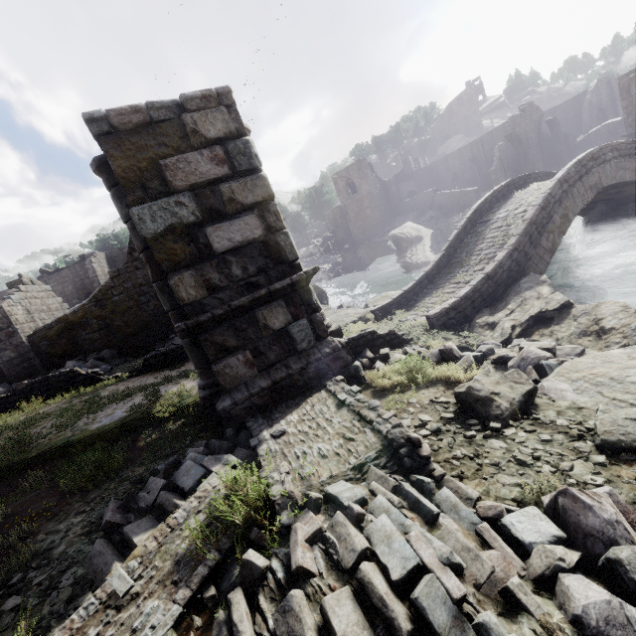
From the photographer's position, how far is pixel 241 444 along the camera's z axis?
18.8 ft

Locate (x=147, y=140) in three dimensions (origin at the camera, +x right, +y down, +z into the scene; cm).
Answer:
(-300, -312, 560)

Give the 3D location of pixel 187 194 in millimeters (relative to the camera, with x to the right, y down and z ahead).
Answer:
(-2392, -2264, 5820)

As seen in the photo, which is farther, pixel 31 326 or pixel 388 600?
pixel 31 326

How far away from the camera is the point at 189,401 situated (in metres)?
7.72

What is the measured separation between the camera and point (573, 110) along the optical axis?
133 feet

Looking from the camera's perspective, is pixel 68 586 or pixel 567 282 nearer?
pixel 68 586

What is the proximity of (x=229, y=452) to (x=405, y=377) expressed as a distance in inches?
149

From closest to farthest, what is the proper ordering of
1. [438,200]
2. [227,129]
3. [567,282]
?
1. [227,129]
2. [567,282]
3. [438,200]

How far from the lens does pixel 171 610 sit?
10.2ft

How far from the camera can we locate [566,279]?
14508 millimetres

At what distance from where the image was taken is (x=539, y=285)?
10.4 m

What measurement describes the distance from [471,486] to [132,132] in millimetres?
7498

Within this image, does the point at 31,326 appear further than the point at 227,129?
Yes

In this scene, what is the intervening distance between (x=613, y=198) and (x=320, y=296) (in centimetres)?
1705

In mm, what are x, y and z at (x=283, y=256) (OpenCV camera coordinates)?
(-710, -1265, 6582)

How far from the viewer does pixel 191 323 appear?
586 cm

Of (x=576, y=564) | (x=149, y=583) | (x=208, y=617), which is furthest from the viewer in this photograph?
(x=149, y=583)

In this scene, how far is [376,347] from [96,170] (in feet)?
24.0

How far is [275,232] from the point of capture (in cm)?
656

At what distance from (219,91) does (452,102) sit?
87973 millimetres

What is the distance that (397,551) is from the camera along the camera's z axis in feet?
9.28

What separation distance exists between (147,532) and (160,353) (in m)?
7.97
